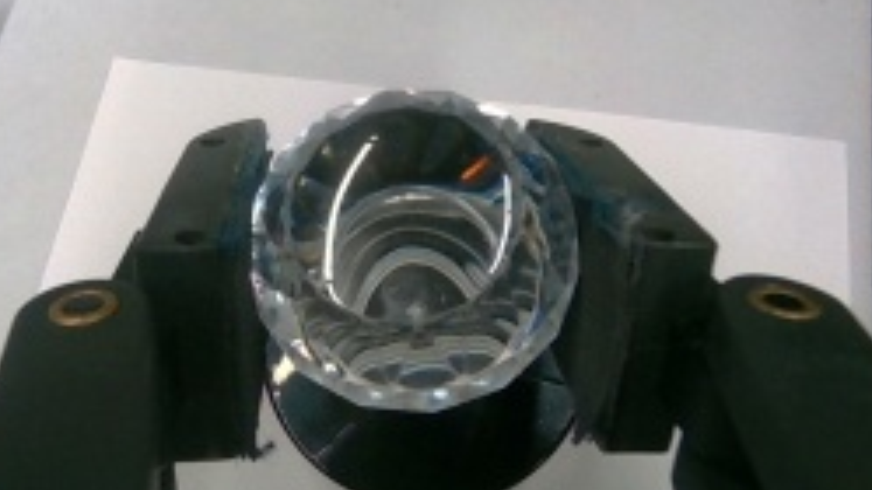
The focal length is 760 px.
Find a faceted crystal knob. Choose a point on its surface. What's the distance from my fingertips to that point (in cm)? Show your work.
Where the fingertips would meet: pixel (391, 205), depth ~ 10.8 cm
Faceted crystal knob: pixel (467, 281), depth ~ 9.2 cm
Ahead = object depth - fingertip depth = 9.2 - 10.8 = -1.6 cm
Right of the fingertips ~ 0.8 cm
Down from the fingertips ~ 1.0 cm
Distance = sqrt(ahead**2 + right**2 + down**2) = sqrt((-1.6)**2 + 0.8**2 + 1.0**2) = 2.0 cm
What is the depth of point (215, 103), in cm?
15.7
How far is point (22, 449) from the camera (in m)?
0.060
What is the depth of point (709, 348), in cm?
7.8
